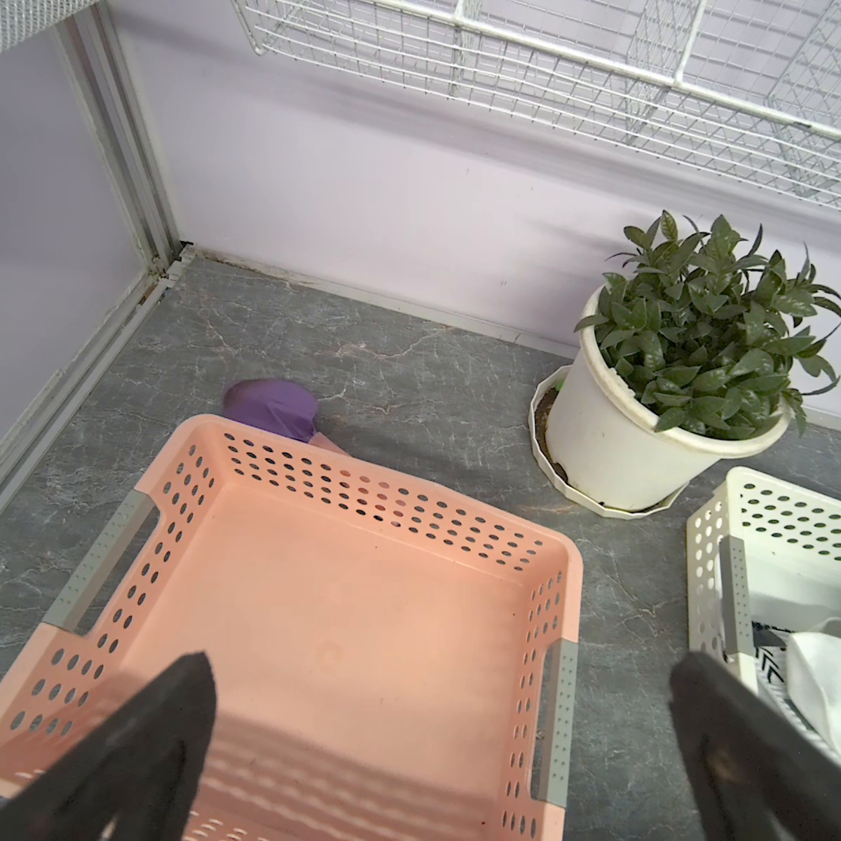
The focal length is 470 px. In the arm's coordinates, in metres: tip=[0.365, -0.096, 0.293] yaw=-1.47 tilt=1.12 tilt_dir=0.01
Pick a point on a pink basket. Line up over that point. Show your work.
Pink basket: pixel (378, 605)
Going straight down, the gripper lands at: (358, 758)
Gap right in the image ≈ 0.007 m
Gap up in the image ≈ 0.092 m
Image right, in the arm's axes = (cos(yaw), sin(yaw)) = (cos(-1.47), sin(-1.47)) = (0.101, -0.995)
Image up, in the arm's axes = (-sin(yaw), cos(yaw)) = (0.995, 0.101)
Move = gap right × image right + gap up × image up = 0.007 × (0.101, -0.995) + 0.092 × (0.995, 0.101) = (0.092, 0.002) m
Goal = tip + move = (0.365, -0.096) + (0.092, 0.002) = (0.457, -0.094) m
Distance to move = √(0.092² + 0.002²) = 0.092 m
Already lined up (within 0.02 m)? 0.092 ≥ 0.02, so no
